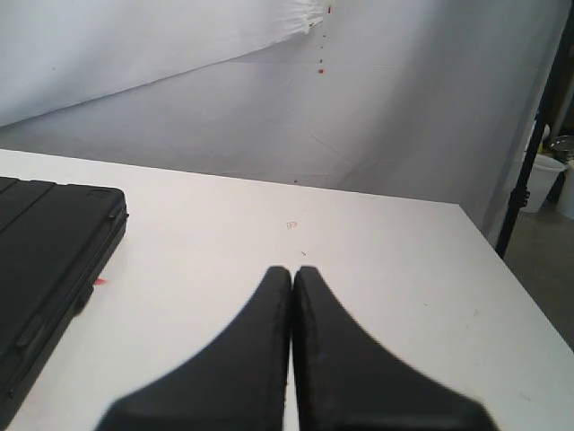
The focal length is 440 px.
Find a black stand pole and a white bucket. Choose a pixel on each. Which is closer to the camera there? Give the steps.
Black stand pole: pixel (518, 195), depth ≈ 98.9 cm
White bucket: pixel (547, 168), depth ≈ 248.0 cm
Depths: 98.9 < 248.0
Answer: black stand pole
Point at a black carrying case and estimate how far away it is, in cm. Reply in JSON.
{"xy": [60, 231], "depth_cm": 41.4}
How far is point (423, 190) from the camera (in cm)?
105.4
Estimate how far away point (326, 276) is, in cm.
50.0
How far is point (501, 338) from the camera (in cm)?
44.5
